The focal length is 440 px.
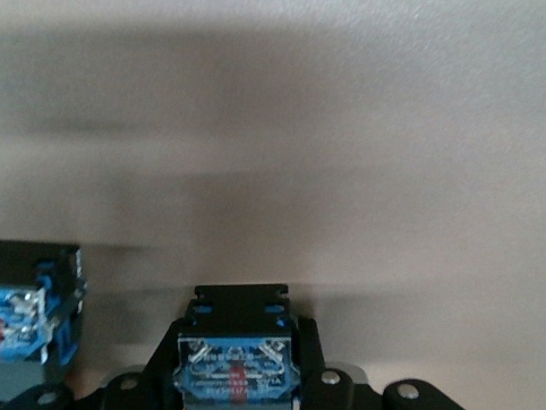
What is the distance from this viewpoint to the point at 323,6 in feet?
0.40

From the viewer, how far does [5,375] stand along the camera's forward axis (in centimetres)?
13.0

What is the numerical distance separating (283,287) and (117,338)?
0.06 meters

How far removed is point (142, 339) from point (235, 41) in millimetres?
109

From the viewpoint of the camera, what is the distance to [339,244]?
14.8 centimetres

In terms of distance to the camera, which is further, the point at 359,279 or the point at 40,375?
the point at 359,279

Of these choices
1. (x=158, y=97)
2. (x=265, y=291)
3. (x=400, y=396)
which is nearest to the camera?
(x=400, y=396)

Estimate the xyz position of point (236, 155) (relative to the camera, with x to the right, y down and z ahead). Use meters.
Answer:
(-0.011, -0.015, 0.136)

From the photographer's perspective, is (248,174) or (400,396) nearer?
(400,396)

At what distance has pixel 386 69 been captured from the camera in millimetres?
127

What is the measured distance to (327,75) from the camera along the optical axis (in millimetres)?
128

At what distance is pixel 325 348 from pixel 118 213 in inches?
3.46

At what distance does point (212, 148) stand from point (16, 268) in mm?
68

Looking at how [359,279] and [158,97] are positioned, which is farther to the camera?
[359,279]

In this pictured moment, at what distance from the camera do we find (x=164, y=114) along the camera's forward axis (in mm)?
131

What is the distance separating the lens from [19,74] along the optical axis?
0.412 feet

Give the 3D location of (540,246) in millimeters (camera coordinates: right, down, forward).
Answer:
(91, 14, 150)

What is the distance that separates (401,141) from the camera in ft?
0.44

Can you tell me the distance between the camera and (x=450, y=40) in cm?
12.4

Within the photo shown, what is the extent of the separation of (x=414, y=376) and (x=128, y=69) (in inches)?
5.83

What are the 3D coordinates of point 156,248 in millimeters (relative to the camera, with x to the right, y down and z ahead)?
(-39, 14, 147)

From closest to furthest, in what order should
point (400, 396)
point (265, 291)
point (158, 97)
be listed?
point (400, 396), point (158, 97), point (265, 291)

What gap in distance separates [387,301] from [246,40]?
0.10 meters
